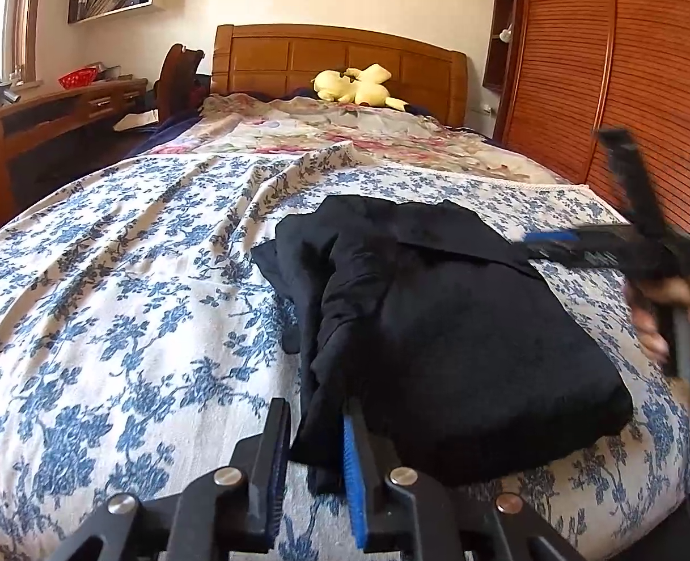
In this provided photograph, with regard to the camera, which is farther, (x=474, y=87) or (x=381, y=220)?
(x=474, y=87)

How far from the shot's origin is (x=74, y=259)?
1.011ft

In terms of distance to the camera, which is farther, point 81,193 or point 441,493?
point 81,193

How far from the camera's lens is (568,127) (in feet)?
3.862

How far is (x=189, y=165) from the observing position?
0.663 meters

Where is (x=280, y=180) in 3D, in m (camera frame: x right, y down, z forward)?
(-0.105, -0.168, 0.559)

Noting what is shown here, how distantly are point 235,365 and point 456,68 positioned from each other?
7.369 ft

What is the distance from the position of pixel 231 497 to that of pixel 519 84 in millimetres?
2059

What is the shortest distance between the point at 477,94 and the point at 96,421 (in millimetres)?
2463

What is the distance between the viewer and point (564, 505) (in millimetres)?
153

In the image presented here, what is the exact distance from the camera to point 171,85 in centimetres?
106.1

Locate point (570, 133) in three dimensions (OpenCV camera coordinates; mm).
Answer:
(972, -657, 1171)

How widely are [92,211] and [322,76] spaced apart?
1.527m

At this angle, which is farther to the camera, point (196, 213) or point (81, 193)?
point (81, 193)

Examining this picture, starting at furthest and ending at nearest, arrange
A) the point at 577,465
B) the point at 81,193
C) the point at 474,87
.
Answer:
the point at 474,87 > the point at 81,193 > the point at 577,465

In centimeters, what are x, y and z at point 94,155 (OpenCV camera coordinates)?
(-101.3, -55.8, 110.8)

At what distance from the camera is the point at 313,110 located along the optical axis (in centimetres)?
149.3

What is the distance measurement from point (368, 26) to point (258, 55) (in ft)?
2.175

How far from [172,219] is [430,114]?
1.721 meters

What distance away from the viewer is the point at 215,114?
4.305ft

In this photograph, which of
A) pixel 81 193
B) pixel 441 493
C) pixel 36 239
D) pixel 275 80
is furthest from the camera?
pixel 275 80

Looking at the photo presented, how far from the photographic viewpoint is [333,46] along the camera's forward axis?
1.664m

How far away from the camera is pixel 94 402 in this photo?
16.4cm
